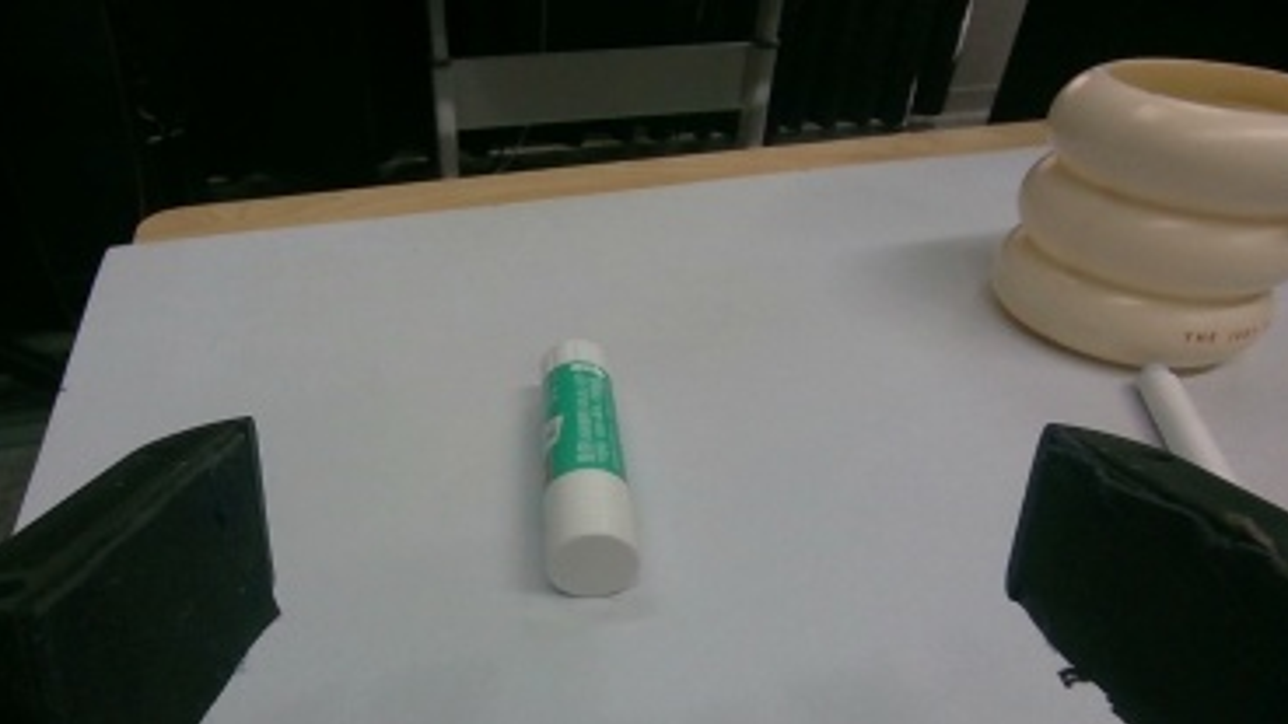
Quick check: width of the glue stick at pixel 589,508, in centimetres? 2.1 centimetres
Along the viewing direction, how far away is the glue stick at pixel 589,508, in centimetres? 20.7 centimetres
